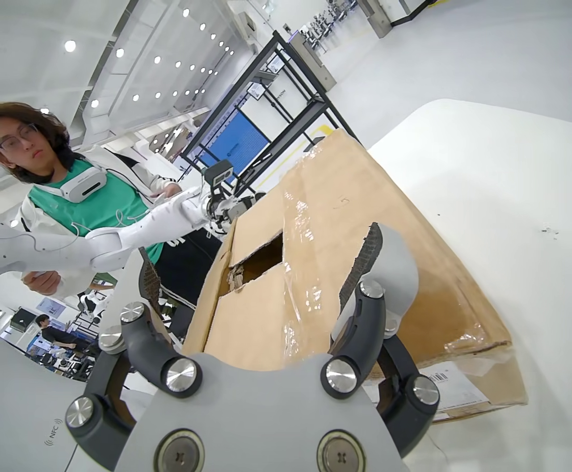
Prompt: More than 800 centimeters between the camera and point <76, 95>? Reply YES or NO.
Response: NO

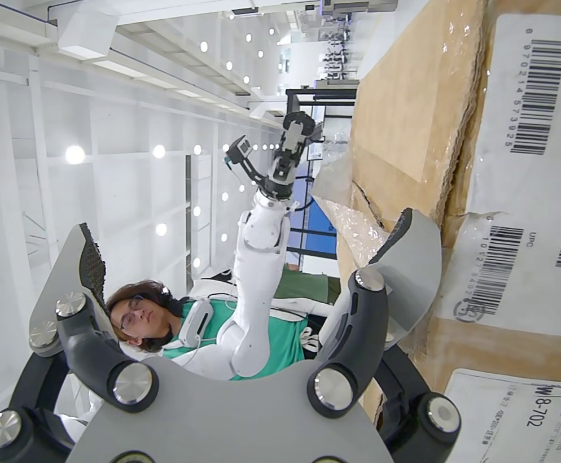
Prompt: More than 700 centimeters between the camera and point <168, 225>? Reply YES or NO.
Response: NO

